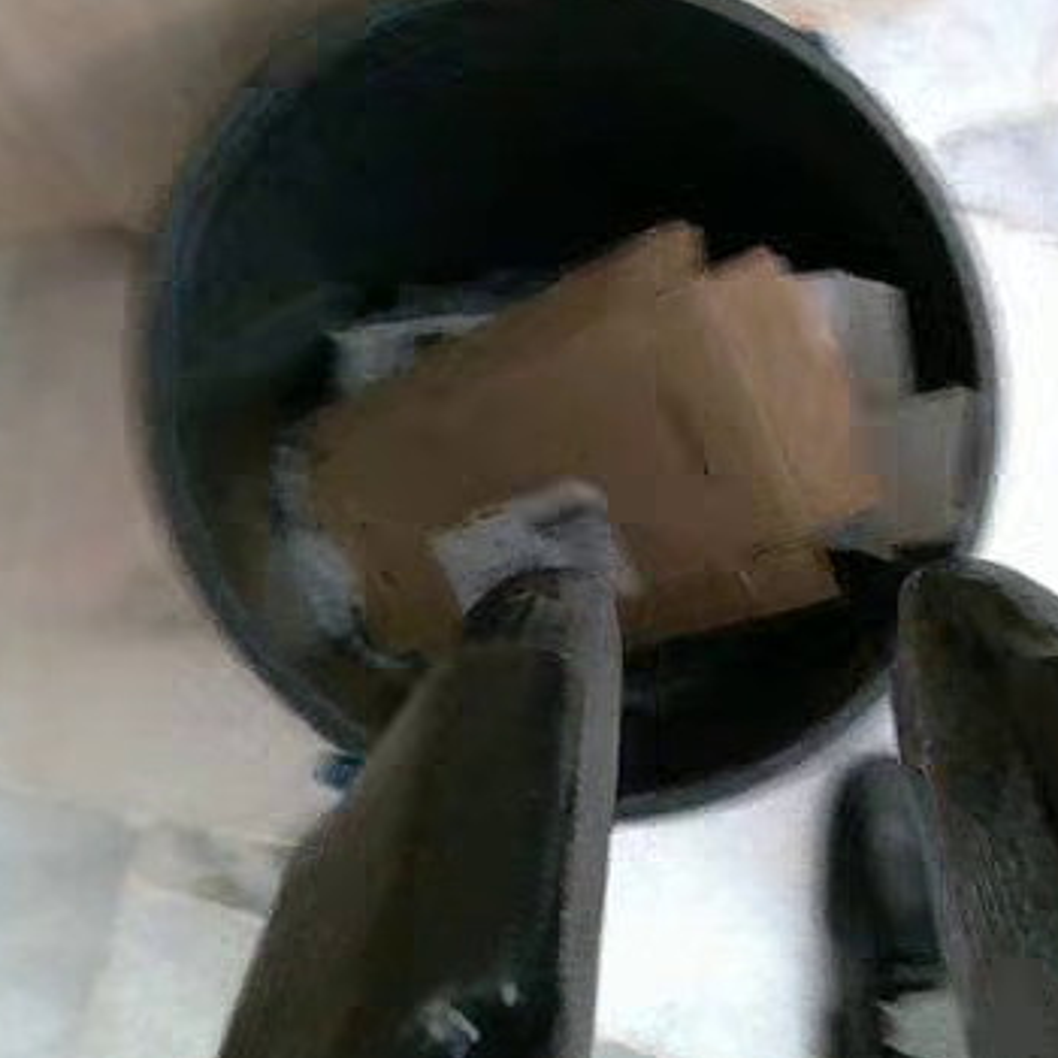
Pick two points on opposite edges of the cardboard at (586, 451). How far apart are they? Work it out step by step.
True span ≈ 14.8 cm
Endpoints: (521, 306), (668, 635)
Apparent span = √((668 - 521)² + (635 - 306)²) = 360 px
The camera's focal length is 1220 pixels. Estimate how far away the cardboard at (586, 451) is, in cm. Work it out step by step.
Depth = focal length × true span / apparent span = 1220 × 14.8 / 360 = 50.2 cm
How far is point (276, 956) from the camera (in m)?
0.063
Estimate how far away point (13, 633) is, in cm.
58.7
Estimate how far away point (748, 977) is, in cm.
64.8
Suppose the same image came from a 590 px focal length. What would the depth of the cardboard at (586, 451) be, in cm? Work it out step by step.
Depth = focal length × true span / apparent span = 590 × 14.8 / 360 = 24.3 cm
